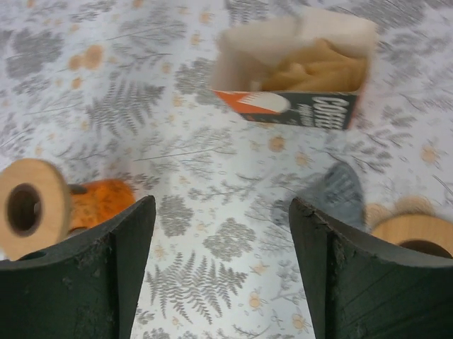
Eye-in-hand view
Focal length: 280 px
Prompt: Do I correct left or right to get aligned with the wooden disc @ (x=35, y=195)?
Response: left

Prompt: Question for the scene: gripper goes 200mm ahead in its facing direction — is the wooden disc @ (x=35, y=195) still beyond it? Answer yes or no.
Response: no

